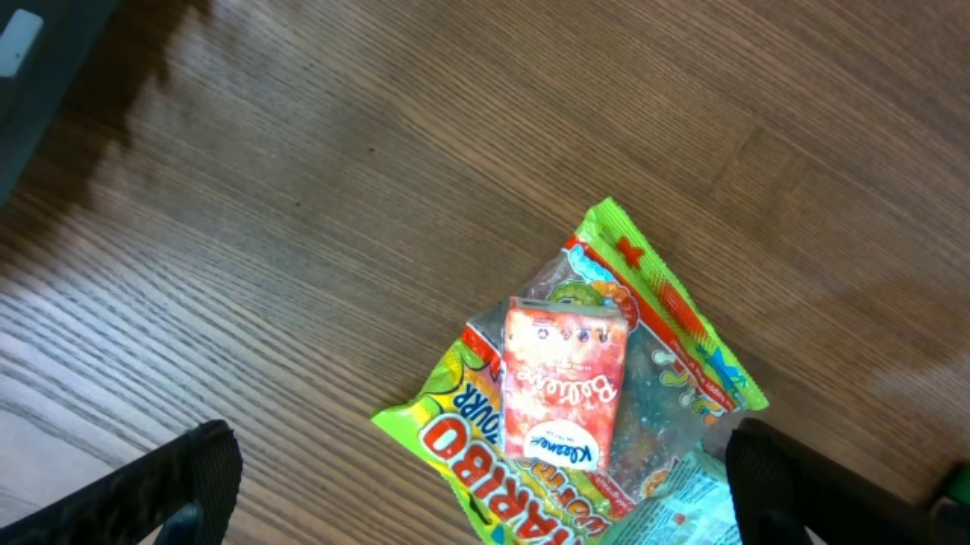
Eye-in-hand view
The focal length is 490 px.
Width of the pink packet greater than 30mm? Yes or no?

yes

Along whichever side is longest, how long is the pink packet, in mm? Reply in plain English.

The maximum extent of the pink packet is roughly 73mm.

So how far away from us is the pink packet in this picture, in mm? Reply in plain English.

The photo places the pink packet at a depth of 211mm.

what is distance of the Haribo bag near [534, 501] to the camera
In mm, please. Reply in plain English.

Seen from the camera, the Haribo bag near [534, 501] lies at a depth of 253mm.

